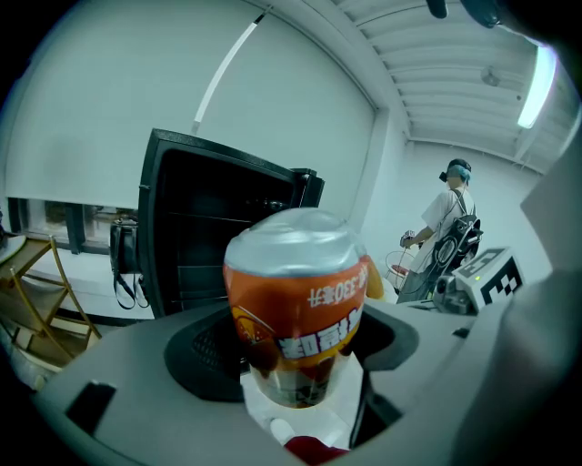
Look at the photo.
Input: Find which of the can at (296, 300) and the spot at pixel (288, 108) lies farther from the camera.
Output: the spot at pixel (288, 108)
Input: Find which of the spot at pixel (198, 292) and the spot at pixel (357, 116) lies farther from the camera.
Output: the spot at pixel (357, 116)
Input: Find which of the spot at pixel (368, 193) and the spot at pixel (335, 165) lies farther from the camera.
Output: the spot at pixel (368, 193)
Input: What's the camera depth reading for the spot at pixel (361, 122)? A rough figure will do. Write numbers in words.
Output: one hundred twenty-seven centimetres
